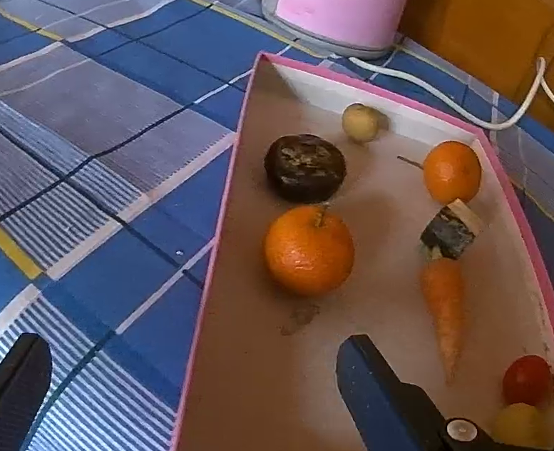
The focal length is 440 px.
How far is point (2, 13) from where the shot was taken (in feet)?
1.036

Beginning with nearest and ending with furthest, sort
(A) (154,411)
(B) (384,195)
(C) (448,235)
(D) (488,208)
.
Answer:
(A) (154,411) < (C) (448,235) < (B) (384,195) < (D) (488,208)

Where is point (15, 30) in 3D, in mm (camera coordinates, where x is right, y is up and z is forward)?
(-218, 171, 299)

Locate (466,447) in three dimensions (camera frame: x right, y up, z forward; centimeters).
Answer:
(3.8, -4.2, 7.1)

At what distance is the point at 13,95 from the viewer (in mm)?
236

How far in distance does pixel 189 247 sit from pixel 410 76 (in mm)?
308

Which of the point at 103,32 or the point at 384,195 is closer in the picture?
the point at 384,195

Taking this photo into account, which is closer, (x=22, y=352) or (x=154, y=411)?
(x=22, y=352)

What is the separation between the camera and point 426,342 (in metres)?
0.200

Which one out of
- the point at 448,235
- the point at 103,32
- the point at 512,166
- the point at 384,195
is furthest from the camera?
the point at 512,166

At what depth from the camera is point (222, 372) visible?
0.525 ft

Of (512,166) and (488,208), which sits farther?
(512,166)

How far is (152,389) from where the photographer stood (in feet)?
0.485

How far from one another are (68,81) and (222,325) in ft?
0.672

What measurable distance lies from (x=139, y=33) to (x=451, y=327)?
0.324 meters

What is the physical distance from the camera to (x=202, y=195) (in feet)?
0.732

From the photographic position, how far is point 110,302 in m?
0.165

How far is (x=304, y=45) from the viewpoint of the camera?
1.278 ft

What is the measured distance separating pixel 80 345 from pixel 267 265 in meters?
0.082

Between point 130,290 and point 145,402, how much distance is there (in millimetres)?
48

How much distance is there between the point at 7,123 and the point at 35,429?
0.582 ft

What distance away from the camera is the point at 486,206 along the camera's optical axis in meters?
0.292

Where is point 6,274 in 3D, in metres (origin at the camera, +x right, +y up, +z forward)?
(-0.112, -0.021, 0.157)
